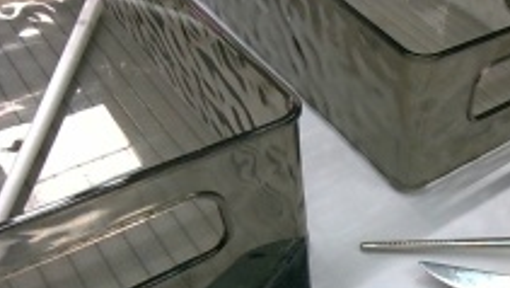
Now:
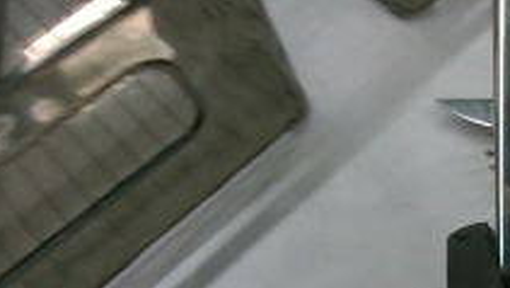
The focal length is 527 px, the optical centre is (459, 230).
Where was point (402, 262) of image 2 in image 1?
out of view
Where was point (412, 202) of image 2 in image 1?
out of view
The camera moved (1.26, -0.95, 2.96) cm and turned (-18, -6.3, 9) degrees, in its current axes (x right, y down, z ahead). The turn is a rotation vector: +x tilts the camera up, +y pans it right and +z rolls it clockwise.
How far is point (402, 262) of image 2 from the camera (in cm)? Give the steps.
Match in image 1: out of view, so can't triangulate
Depth by eye ≈ 17.4 cm
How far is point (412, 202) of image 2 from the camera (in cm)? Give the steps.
Match in image 1: out of view, so can't triangulate
Depth by eye ≈ 18.2 cm
